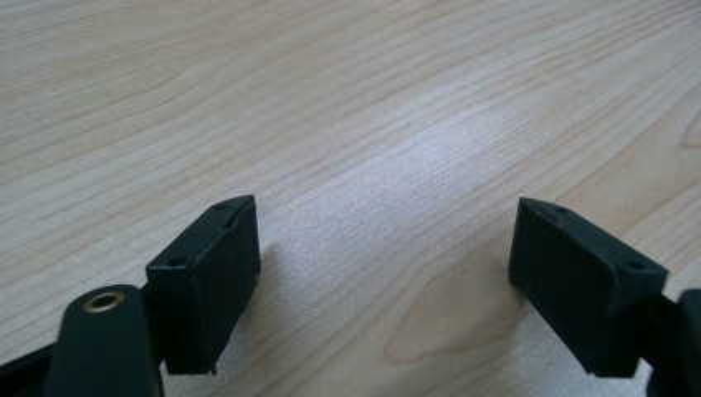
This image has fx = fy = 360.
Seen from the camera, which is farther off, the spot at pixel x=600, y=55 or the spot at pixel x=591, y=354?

The spot at pixel x=600, y=55

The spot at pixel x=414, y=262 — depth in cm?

10.3 centimetres

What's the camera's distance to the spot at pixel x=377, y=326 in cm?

9.4 centimetres

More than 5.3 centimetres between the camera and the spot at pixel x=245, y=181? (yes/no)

Yes

